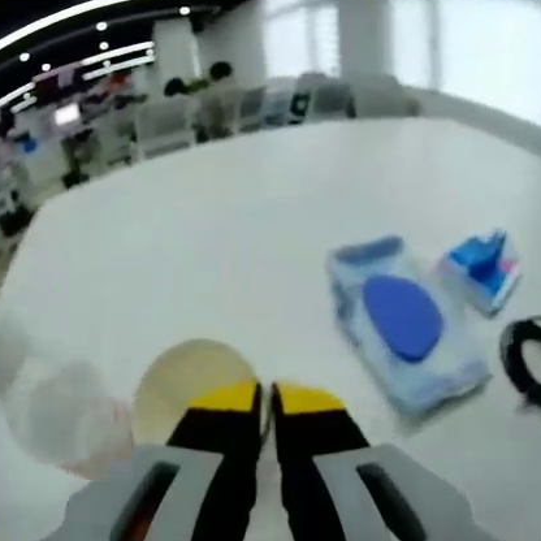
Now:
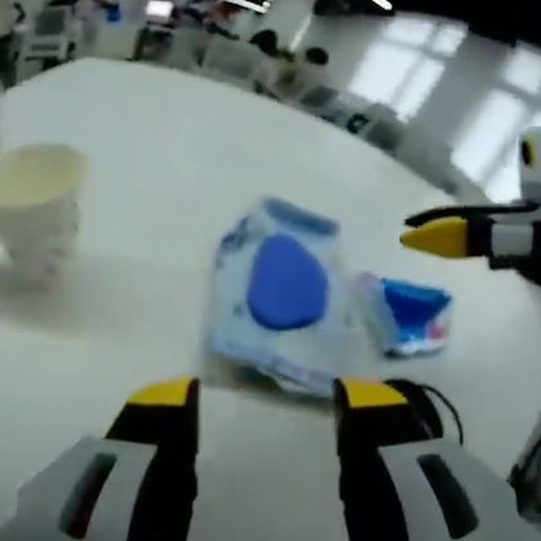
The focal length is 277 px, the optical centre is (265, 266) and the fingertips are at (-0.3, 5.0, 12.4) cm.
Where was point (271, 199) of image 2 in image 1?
[338, 251]
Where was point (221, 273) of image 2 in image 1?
[362, 347]
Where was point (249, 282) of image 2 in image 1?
[382, 336]
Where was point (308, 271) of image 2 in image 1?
[410, 293]
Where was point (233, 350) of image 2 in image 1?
[421, 397]
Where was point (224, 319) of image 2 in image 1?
[393, 378]
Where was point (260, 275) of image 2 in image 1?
[383, 323]
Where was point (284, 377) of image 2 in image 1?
[458, 388]
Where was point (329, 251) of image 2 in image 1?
[405, 262]
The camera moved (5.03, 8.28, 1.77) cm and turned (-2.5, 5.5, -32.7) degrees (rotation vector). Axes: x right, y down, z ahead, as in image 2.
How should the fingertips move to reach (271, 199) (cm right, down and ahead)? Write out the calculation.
In image 1: (338, 251)
Lens distortion: small
With the camera's turn undone = (338, 251) rotated by (2.5, -5.5, 32.7) degrees = (311, 274)
Shift in y = 274 - 199 = 75 px
Pixels from centre = 274 - 266 = 8 px
Depth = (focal length · move down - pixels from centre · move ahead) / shift = (277 · 8.28 - 8 · 1.77) / 75 = (2293.56 - 14.16) / 75 = 2279.4 / 75 = 30.4 cm
Right of the camera ≈ 0.6 cm
Down from the camera ≈ -7.5 cm
Offset = (right, down, depth) - fingertips = (0.6, -7.5, 30.4) - (-0.3, 5.0, 12.4) = (0.9, -12.5, 18.0) cm
Would the fingertips close on that exact spot? no
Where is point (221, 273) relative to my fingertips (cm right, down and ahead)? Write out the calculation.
In image 1: (362, 347)
Lens distortion: too large to triangulate
Depth by eye ≈ 21.8 cm
Right of the camera = (x - centre x) · depth / focal length = (221 - 265) · 21.8 / 277 = -3.5 cm
Down from the camera = (y - centre y) · depth / focal length = (273 - 266) · 21.8 / 277 = 0.6 cm
Offset = (right, down, depth) - fingertips = (-3.5, 0.6, 21.8) - (-0.3, 5.0, 12.4) = (-3.2, -4.4, 9.4) cm
Would the fingertips close on that exact spot? no
